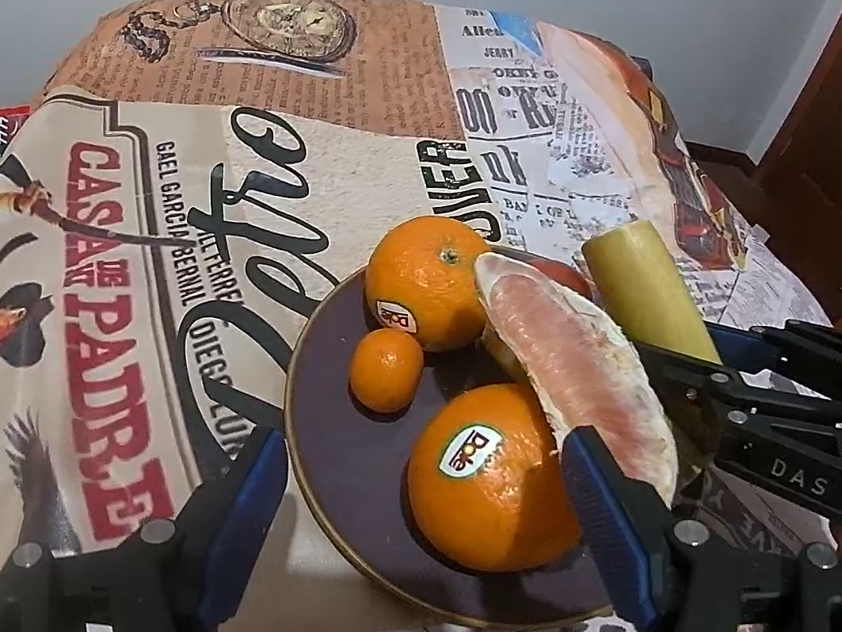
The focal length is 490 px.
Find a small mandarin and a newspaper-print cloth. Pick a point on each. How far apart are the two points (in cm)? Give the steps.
Small mandarin: pixel (386, 370), depth ~ 18.7 cm
Newspaper-print cloth: pixel (109, 353), depth ~ 19.1 cm
Difference across the image ~ 13.2 cm
Depth difference = 19.1 - 18.7 = 0.4 cm
Total distance = sqrt(difference across the image**2 + depth difference**2) = sqrt(13.2**2 + 0.4**2) = 13.2 cm
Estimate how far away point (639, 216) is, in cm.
35.9
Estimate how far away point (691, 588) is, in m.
0.058
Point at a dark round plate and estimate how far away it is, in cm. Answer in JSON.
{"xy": [339, 432], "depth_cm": 18.5}
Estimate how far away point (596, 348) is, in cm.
15.3
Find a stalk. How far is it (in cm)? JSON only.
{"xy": [648, 289], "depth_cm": 18.6}
